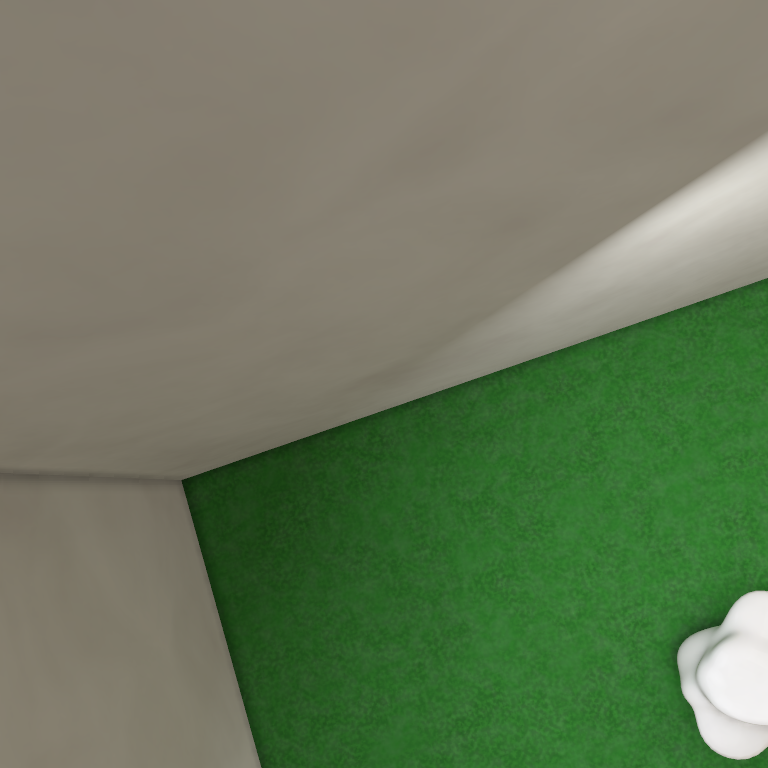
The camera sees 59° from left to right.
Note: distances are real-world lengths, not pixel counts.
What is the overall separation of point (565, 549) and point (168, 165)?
1861 millimetres

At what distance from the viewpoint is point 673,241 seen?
128.1 centimetres

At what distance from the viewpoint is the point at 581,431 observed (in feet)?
7.02

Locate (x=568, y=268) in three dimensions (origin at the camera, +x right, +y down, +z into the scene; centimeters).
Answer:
(33.4, -20.9, 121.7)

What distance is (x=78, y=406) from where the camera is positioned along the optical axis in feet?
3.42

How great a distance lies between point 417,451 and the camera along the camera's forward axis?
2.17 meters

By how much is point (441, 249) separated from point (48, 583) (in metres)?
1.03

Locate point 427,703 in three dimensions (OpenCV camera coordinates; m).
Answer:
(0.133, 0.973, 2.047)

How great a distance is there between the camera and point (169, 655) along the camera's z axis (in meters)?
1.72

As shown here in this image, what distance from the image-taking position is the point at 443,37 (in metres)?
0.48

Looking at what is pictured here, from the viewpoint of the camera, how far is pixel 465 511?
212.8 cm

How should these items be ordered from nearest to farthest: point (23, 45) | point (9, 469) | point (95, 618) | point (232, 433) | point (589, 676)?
point (23, 45) < point (9, 469) < point (95, 618) < point (232, 433) < point (589, 676)

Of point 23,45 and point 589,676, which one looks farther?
point 589,676

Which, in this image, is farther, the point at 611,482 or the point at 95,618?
the point at 611,482

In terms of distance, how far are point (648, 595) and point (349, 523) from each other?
37.13 inches

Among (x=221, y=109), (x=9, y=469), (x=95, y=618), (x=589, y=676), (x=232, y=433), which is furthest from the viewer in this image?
(x=589, y=676)

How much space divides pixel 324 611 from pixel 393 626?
0.726ft

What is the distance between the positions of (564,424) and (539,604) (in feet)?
1.85

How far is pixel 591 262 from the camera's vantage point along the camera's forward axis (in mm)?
1230

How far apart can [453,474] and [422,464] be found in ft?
0.34

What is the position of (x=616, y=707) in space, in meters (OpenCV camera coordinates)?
(0.694, 0.965, 2.005)

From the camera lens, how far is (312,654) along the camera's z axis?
2095 millimetres
